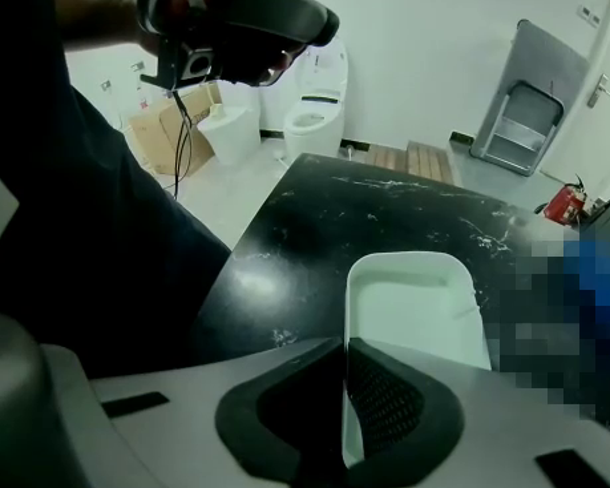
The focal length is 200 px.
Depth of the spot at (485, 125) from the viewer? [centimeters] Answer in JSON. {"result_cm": 95.5}
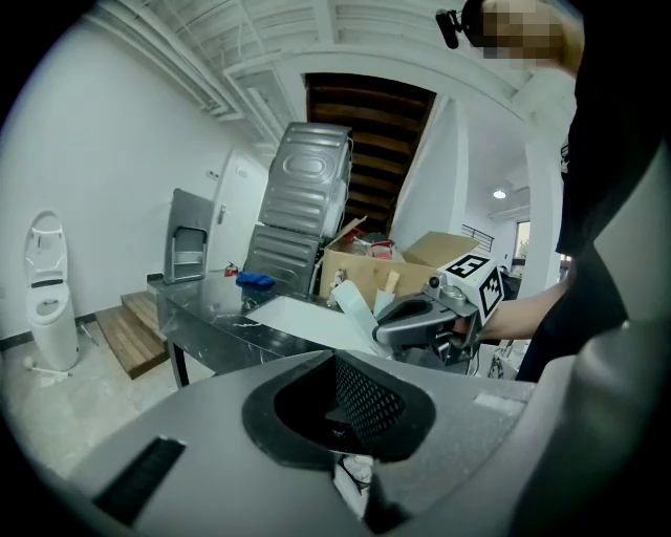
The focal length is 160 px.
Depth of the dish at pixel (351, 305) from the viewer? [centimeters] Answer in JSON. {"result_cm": 19.8}
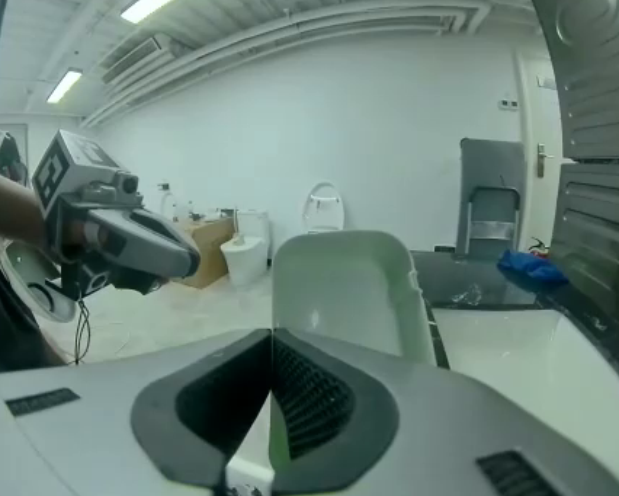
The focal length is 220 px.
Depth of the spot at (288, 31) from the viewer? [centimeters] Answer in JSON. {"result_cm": 152.0}
